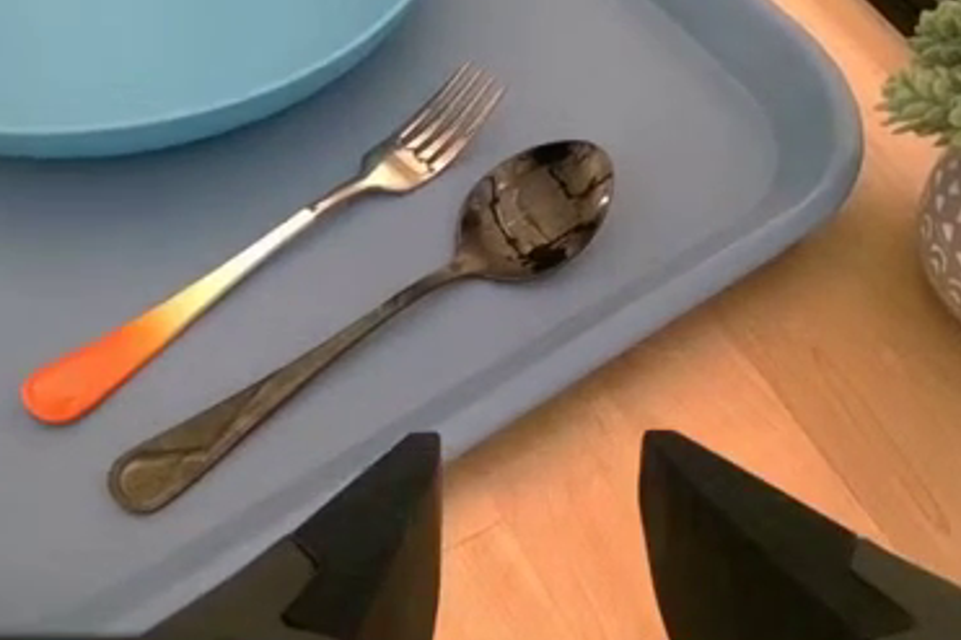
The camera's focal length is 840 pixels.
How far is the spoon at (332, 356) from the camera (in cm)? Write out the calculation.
Physical size ≈ 16.8 cm
Endpoints: (123, 506), (610, 158)
Apparent size = sqrt((610 - 123)^2 + (506 - 158)^2) = 599 px
Distance from the camera = focal length * physical size / apparent size = 840 * 16.8 / 599 = 23.6 cm
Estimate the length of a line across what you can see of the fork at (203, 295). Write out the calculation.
Physical size ≈ 18.3 cm
Endpoints: (35, 416), (499, 85)
Apparent size = sqrt((499 - 35)^2 + (416 - 85)^2) = 570 px
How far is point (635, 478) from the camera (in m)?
0.230
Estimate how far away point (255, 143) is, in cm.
27.3
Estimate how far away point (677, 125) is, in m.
0.297
